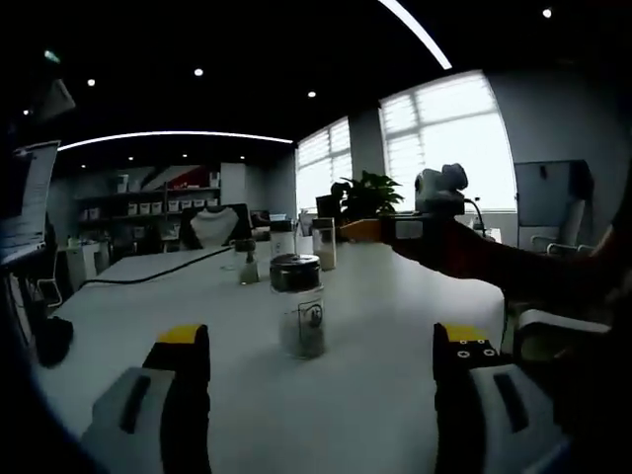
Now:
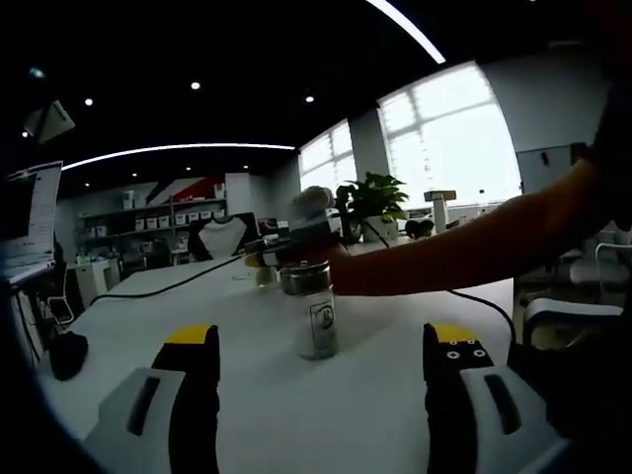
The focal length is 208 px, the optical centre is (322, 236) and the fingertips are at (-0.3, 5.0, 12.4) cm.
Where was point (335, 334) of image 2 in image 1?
[323, 333]
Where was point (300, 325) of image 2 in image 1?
[288, 322]
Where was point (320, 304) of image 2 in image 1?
[309, 303]
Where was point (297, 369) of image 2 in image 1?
[286, 367]
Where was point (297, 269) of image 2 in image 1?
[288, 264]
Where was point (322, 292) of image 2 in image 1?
[311, 291]
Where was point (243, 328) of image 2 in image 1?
[230, 321]
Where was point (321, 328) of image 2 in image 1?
[309, 327]
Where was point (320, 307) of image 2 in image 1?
[309, 306]
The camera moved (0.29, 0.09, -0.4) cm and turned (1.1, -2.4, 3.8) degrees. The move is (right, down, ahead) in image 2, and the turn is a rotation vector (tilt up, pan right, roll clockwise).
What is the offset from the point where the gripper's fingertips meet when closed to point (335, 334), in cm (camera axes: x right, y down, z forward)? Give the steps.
In image 1: (323, 333)
Lens distortion: small
Corrected for the turn = (323, 333) rotated by (-1.1, 2.4, -3.8) degrees = (338, 338)
Parallax in y = 338 - 334 = 4 px, too small to triangulate
Depth by eye ~ 17.0 cm
Right of the camera ~ 1.1 cm
Down from the camera ~ 8.7 cm
From the fingertips = (right, down, depth) - fingertips = (1.1, 8.7, 17.0) - (-0.3, 5.0, 12.4) = (1.4, 3.7, 4.6) cm
Is that point where the fingertips would close? no
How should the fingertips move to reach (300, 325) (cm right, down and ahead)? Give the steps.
In image 1: (288, 322)
Lens distortion: small
Corrected for the turn = (288, 322) rotated by (-1.1, 2.4, -3.8) degrees = (303, 328)
Parallax in x = 303 - 300 = 3 px, too small to triangulate
Depth by eye ~ 16.2 cm
Right of the camera ~ -1.9 cm
Down from the camera ~ 7.5 cm
From the fingertips = (right, down, depth) - fingertips = (-1.9, 7.5, 16.2) - (-0.3, 5.0, 12.4) = (-1.6, 2.5, 3.8) cm
Is that point where the fingertips would close? no
